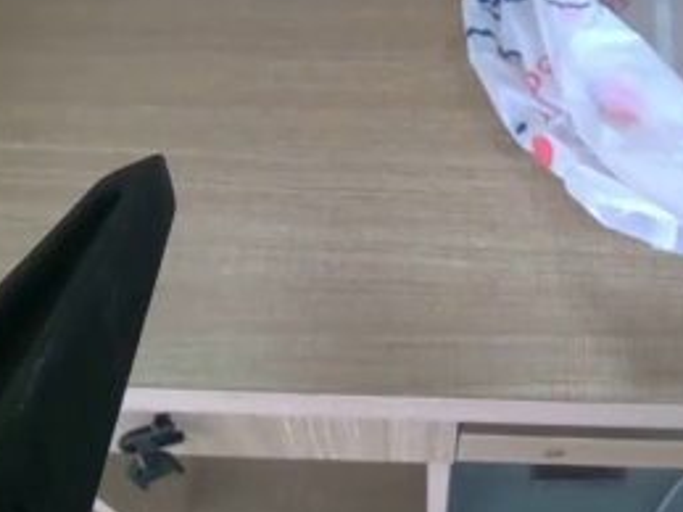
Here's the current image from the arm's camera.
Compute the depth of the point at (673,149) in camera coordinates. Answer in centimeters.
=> 34.8 cm.
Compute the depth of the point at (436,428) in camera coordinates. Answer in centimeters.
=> 46.2 cm.
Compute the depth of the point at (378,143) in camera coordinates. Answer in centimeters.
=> 44.8 cm.
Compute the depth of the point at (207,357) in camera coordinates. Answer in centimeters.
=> 39.6 cm.
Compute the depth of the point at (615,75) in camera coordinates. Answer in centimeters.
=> 37.1 cm.
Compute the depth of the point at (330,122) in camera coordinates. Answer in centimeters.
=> 45.6 cm.
